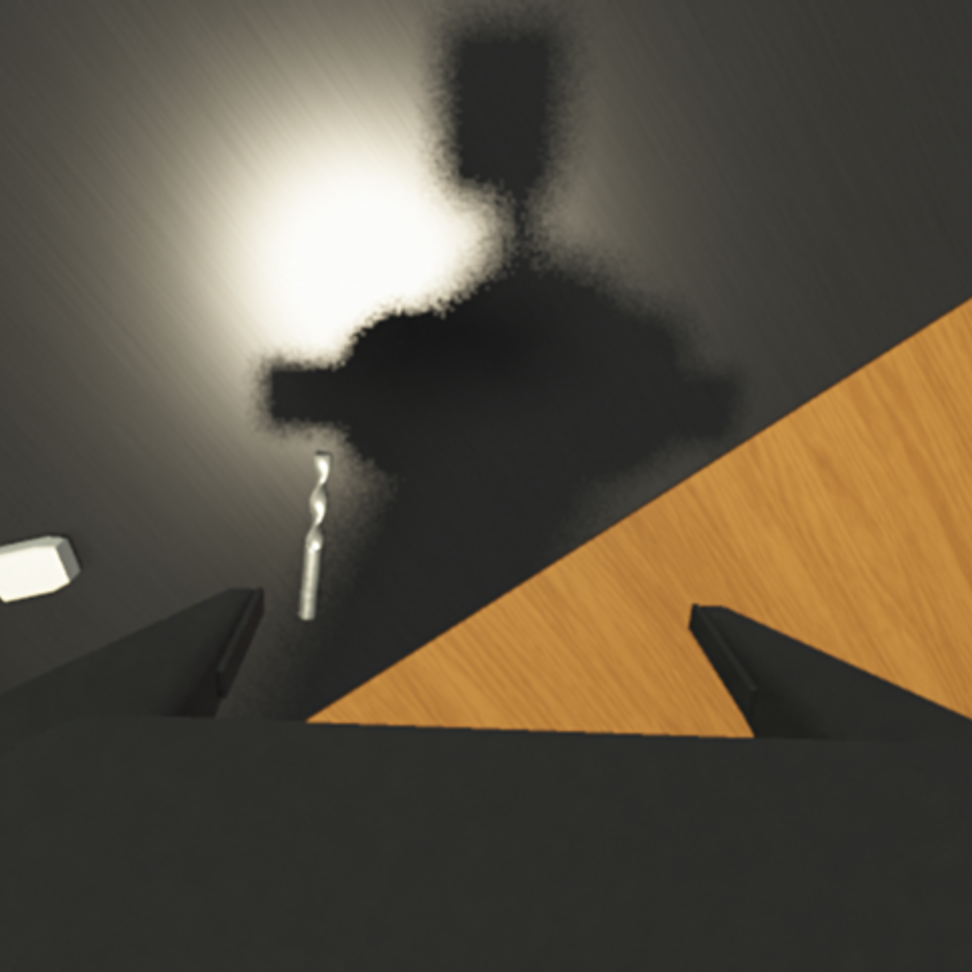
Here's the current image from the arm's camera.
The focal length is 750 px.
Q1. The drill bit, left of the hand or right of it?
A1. Easy: left.

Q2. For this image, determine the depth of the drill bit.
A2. 251 millimeters.

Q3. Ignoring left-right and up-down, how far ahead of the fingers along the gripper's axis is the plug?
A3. 101 millimeters.

